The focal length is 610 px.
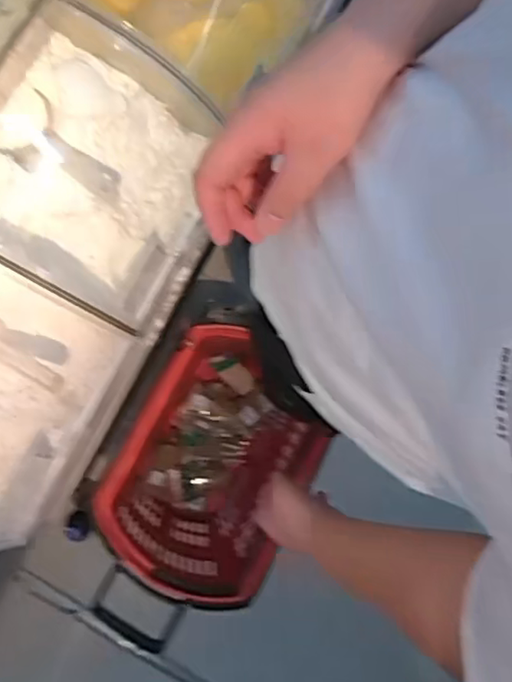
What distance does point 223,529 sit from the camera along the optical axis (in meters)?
1.43

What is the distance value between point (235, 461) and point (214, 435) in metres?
0.07

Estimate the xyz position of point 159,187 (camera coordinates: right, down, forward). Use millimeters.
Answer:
(-139, -221, 832)

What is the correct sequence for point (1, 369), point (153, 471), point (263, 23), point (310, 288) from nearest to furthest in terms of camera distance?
point (310, 288)
point (1, 369)
point (263, 23)
point (153, 471)

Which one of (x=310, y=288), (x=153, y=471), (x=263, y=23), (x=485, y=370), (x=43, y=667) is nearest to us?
(x=485, y=370)

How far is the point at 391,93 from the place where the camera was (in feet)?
1.15

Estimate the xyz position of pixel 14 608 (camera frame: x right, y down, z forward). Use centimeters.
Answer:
(-60.3, 63.1, 159.4)

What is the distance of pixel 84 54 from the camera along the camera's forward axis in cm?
73.1

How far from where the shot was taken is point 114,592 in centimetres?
115.6

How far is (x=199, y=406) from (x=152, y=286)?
0.65 meters

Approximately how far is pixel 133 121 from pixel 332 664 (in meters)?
1.21

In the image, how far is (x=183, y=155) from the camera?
33.36 inches

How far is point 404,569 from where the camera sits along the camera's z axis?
537 millimetres

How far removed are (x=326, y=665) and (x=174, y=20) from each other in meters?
1.33

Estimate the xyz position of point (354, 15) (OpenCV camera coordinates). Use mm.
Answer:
(57, -191, 338)

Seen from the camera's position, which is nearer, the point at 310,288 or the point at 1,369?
the point at 310,288

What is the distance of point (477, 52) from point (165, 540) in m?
1.19

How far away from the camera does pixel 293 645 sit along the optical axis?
4.864 ft

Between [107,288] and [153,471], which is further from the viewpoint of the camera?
[153,471]

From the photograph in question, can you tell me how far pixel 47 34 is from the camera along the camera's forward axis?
70.2cm

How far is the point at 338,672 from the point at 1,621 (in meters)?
0.78

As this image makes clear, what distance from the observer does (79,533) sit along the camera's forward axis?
1297 mm

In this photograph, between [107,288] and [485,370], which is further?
[107,288]
